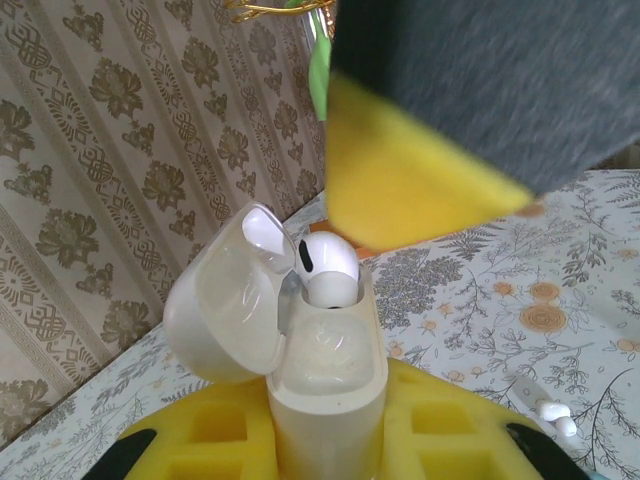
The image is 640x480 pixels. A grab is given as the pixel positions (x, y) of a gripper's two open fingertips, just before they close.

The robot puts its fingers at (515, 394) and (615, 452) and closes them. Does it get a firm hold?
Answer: Yes

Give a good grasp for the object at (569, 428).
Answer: [[545, 438], [573, 404]]

